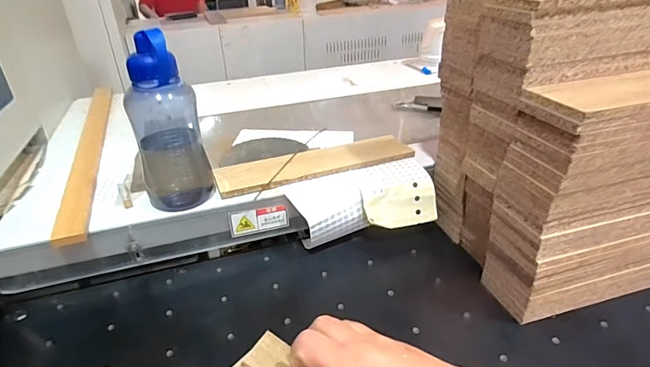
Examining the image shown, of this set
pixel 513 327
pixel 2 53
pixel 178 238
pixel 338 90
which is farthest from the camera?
pixel 338 90

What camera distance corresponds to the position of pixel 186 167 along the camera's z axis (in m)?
0.603

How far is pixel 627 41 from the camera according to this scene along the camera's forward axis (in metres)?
0.527

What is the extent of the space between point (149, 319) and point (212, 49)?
1.894m

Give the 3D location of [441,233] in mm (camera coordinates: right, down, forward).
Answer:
(216, 93, 754)

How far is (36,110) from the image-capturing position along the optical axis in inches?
32.64

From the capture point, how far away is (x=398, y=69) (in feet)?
4.145

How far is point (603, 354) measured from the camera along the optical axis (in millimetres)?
524

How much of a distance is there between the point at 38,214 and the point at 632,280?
918 mm

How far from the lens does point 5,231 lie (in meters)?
0.598

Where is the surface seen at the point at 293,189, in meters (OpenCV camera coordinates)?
(-0.054, 0.011, 0.687)

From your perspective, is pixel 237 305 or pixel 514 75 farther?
pixel 237 305

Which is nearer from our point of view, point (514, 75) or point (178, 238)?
point (514, 75)

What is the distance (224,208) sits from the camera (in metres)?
0.644

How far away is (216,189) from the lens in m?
0.679

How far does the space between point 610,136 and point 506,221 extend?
16.0cm

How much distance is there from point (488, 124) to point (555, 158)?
119mm

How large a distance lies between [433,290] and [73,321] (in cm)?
54.7

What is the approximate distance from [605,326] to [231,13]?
2.410 meters

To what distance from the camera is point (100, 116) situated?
3.083 ft

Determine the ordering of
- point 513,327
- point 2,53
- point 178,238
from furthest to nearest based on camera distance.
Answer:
point 2,53
point 178,238
point 513,327

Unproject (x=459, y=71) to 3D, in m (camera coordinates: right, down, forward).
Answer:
(0.201, -0.167, 0.615)

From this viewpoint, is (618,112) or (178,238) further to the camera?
(178,238)
